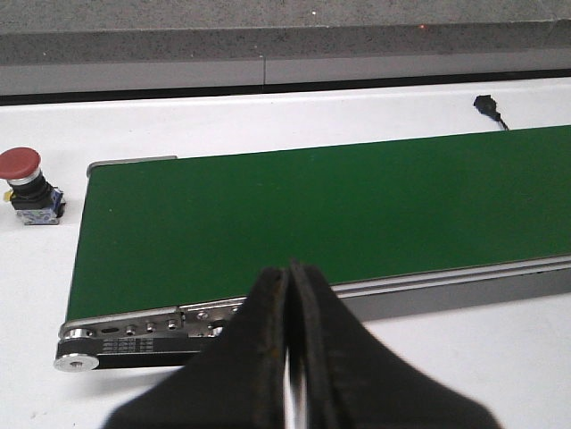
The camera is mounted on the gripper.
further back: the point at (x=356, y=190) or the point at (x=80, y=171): The point at (x=80, y=171)
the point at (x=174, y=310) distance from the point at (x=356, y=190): 0.183m
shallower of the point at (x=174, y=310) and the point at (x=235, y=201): The point at (x=174, y=310)
